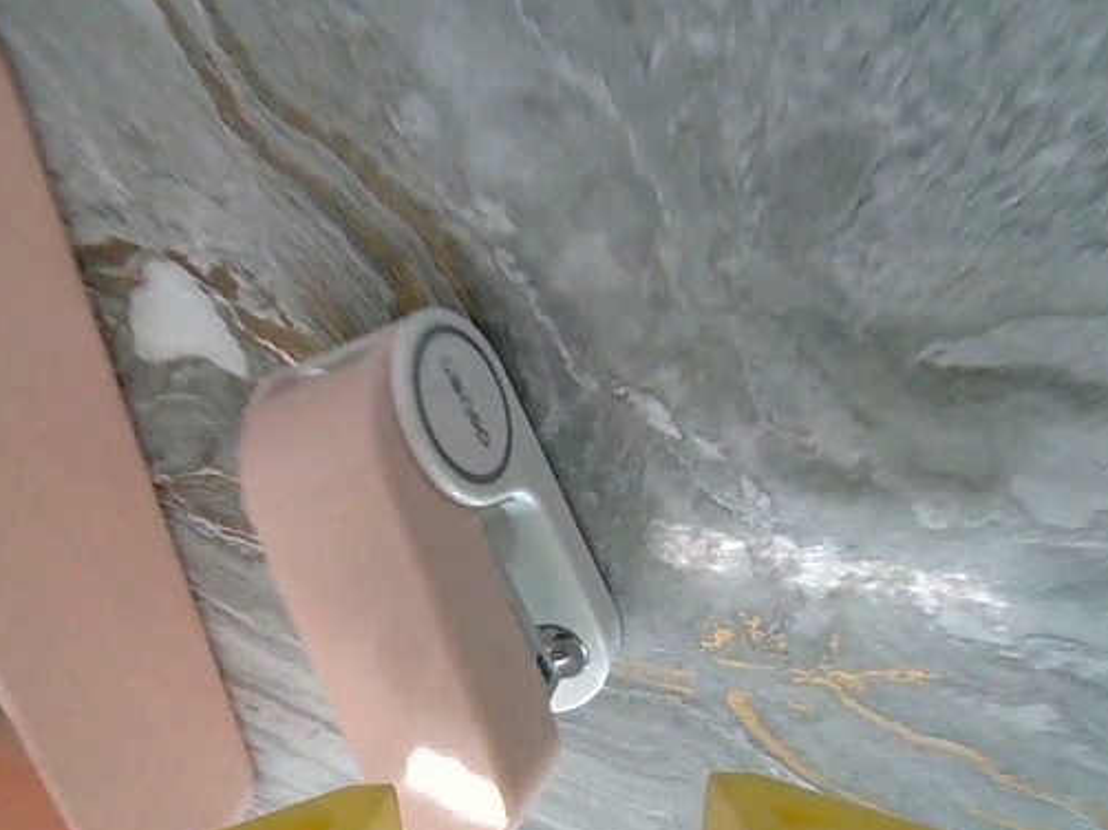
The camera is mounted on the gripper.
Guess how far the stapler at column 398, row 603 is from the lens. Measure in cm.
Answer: 10
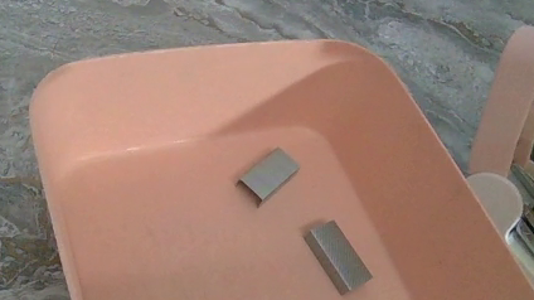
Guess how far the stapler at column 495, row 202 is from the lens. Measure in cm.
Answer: 19
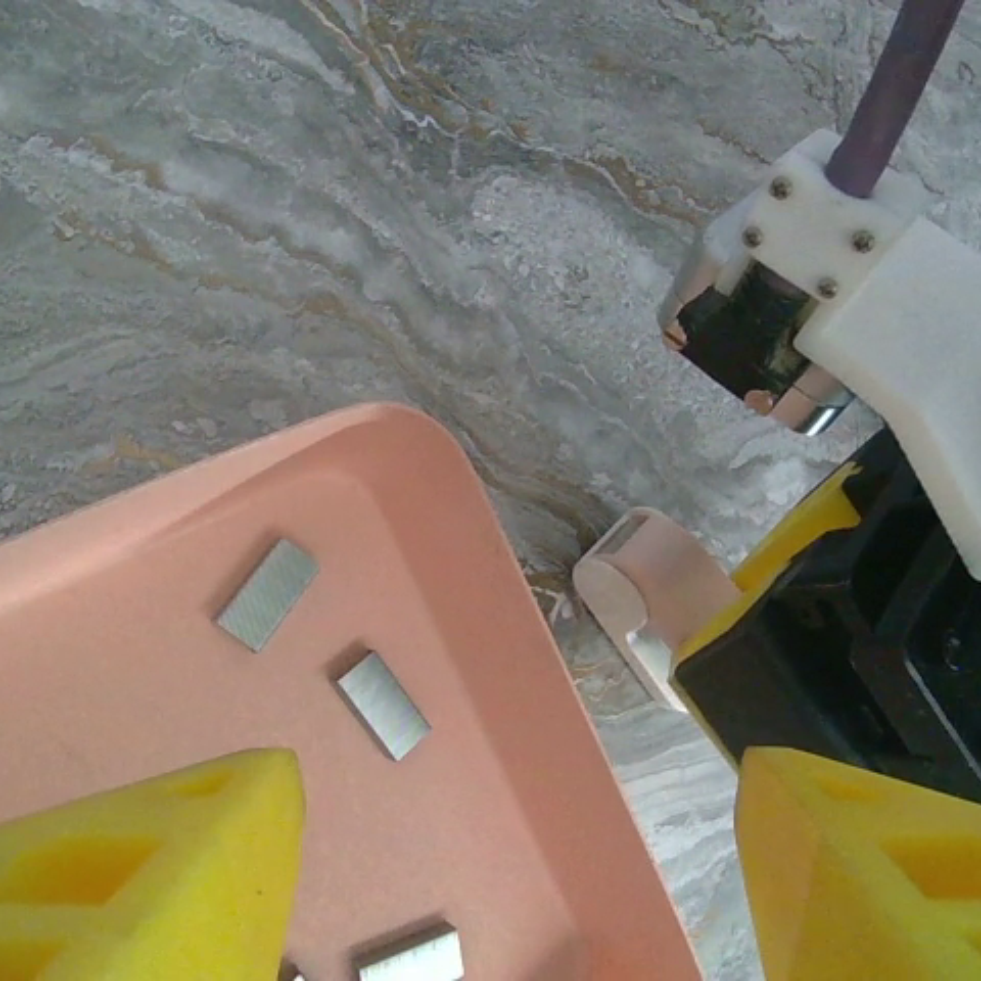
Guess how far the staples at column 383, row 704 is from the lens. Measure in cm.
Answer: 20
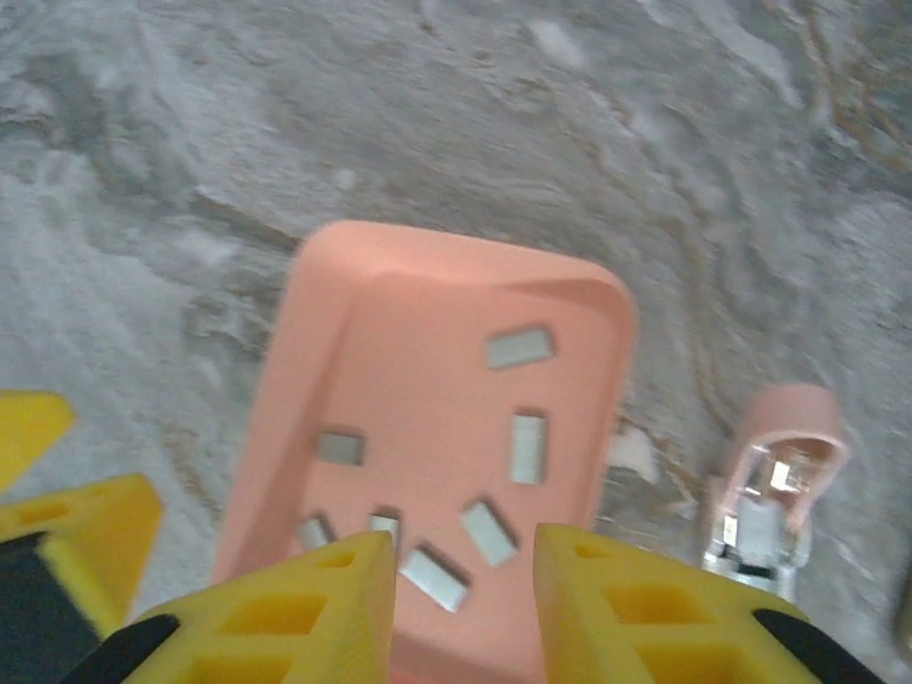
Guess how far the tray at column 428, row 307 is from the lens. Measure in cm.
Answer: 24
